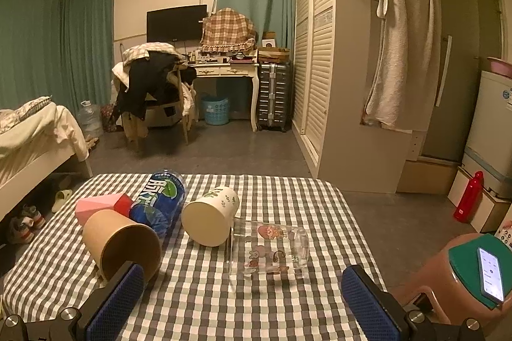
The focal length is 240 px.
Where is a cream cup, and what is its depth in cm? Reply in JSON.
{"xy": [209, 217], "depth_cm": 31.3}
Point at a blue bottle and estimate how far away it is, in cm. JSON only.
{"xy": [159, 203], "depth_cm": 32.3}
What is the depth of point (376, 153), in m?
1.266
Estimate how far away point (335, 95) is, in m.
1.112
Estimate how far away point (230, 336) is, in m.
0.219
